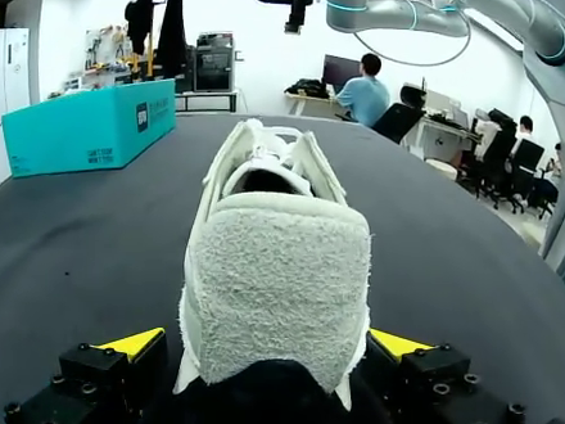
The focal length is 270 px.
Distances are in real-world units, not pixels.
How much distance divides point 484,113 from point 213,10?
12.652ft

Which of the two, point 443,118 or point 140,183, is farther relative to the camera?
point 443,118

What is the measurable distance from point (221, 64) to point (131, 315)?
9.018 feet

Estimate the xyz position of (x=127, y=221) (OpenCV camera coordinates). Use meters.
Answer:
(-0.163, 0.008, 0.253)

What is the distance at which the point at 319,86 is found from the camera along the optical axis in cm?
259.3

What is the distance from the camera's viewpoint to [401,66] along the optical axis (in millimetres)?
2845

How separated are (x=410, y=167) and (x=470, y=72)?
3994 millimetres

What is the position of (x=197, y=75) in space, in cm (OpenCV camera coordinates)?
(-83.0, -139.0, 238.4)

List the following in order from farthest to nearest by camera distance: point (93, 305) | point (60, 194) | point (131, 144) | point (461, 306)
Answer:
1. point (131, 144)
2. point (60, 194)
3. point (461, 306)
4. point (93, 305)

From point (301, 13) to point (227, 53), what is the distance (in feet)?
7.73

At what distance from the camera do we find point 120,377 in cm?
5.6

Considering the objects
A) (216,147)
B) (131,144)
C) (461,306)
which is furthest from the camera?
(216,147)

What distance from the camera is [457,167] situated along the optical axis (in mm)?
3017

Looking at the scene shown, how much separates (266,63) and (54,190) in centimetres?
293.0

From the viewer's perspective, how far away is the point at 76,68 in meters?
2.34

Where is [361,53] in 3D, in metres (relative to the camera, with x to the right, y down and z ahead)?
(0.968, -1.917, 2.771)

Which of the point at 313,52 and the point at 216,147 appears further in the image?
the point at 313,52

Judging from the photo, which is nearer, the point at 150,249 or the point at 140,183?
the point at 150,249

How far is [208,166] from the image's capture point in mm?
416

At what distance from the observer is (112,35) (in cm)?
231.5

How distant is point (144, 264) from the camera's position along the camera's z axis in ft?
0.66

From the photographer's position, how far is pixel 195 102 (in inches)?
112.92

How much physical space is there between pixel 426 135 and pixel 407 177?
2.85m
